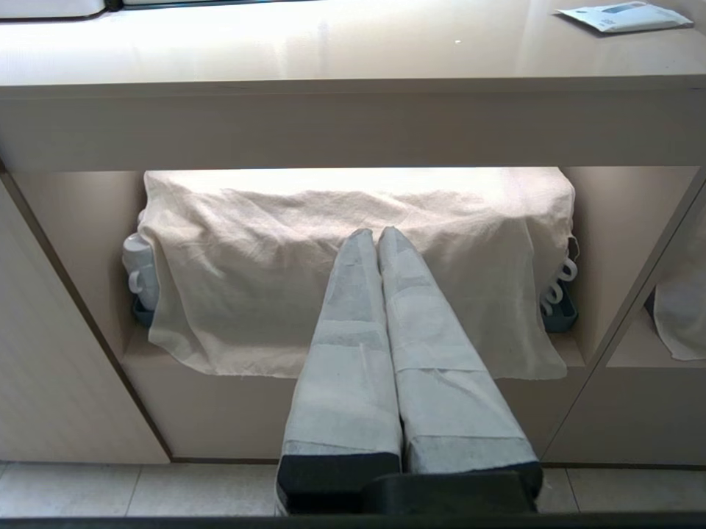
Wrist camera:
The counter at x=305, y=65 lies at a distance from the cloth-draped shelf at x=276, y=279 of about 39 cm.
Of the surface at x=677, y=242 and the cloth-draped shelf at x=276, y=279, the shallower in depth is the surface at x=677, y=242.
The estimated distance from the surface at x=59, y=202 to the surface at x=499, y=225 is 64 cm.
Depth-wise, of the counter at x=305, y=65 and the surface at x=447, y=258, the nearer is the counter at x=305, y=65.
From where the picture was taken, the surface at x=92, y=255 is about 71 cm away.
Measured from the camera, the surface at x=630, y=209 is 69 cm away.
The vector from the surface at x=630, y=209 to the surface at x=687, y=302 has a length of 27 cm.
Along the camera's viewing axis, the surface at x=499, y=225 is 76 cm out.
